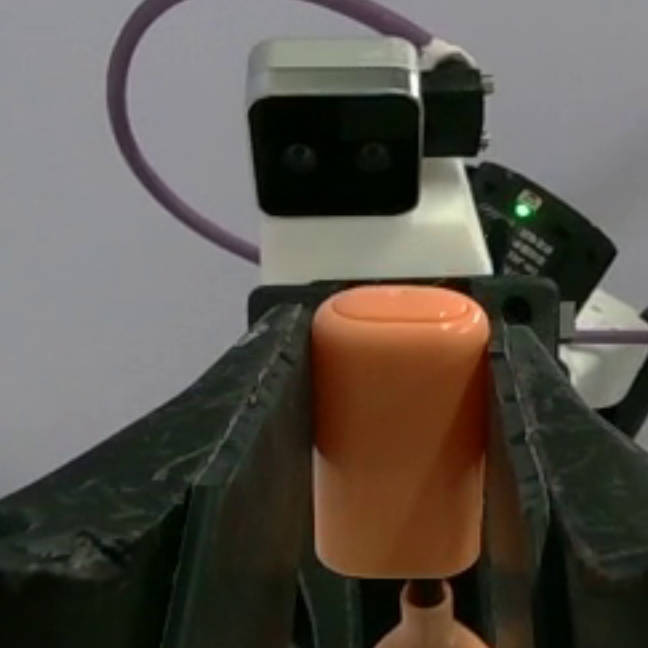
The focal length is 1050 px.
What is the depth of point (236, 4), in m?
0.729
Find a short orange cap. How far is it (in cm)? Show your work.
Location: (396, 350)
Opposite edges: (401, 286), (401, 577)
Size in pixels = 577 - 286 = 291 px
Actual size ≈ 3.9 cm
Depth = focal length * actual size / size in pixels = 1050 * 3.9 / 291 = 14.1 cm
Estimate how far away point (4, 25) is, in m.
0.719
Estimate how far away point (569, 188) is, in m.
0.775
